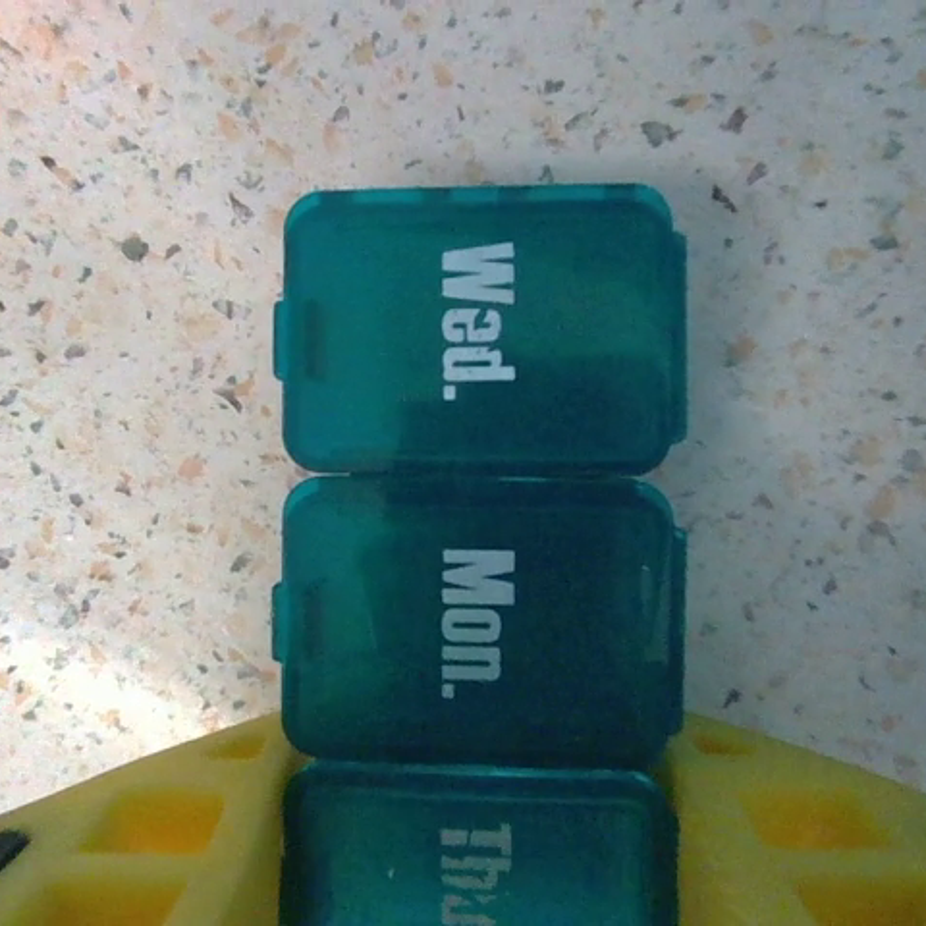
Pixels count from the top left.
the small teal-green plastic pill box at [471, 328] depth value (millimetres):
74
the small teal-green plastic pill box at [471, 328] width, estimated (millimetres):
28
